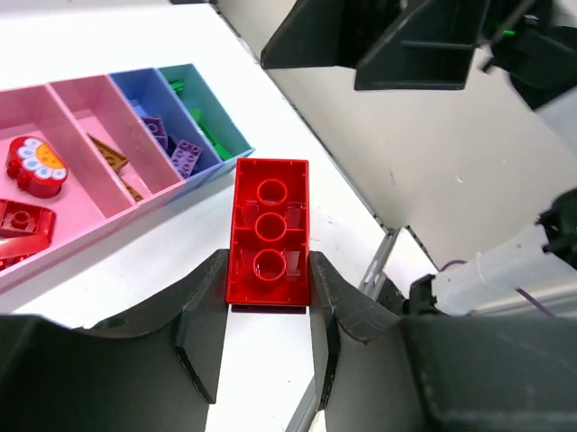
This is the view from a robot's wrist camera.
<question>does the surface at x=68, y=98 exceed 83 cm in distance from the camera
Answer yes or no.</question>
<answer>no</answer>
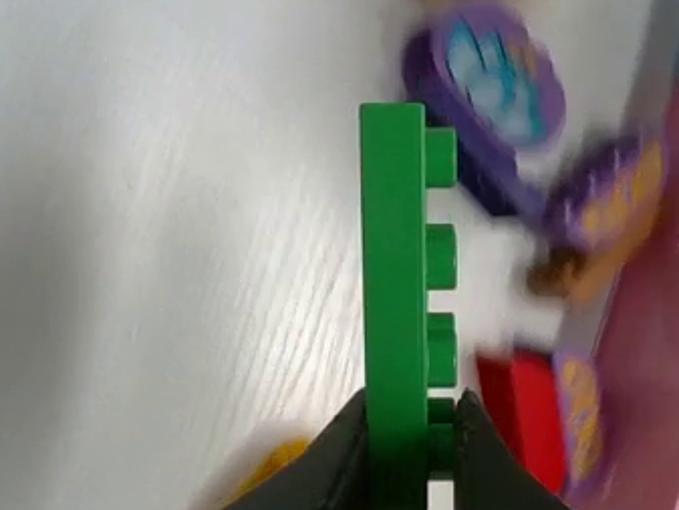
<question>does the surface at x=663, y=107 exceed 70 cm in distance from the camera
Answer yes or no.</question>
<answer>no</answer>
